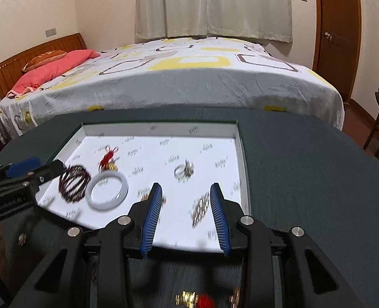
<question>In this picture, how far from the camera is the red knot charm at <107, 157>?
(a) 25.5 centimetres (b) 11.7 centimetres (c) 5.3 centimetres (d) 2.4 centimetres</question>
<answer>a</answer>
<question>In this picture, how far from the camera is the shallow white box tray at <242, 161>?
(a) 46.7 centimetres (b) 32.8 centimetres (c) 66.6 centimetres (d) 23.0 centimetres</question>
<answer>d</answer>
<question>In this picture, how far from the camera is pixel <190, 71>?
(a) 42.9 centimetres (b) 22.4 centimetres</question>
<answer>a</answer>
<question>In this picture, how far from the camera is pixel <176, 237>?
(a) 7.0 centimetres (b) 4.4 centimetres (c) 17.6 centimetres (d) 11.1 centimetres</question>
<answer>c</answer>
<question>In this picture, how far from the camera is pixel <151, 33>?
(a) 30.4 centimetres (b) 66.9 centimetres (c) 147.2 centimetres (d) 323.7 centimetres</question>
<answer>c</answer>
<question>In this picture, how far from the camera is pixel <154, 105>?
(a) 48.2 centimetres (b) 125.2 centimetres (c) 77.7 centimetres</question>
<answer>a</answer>
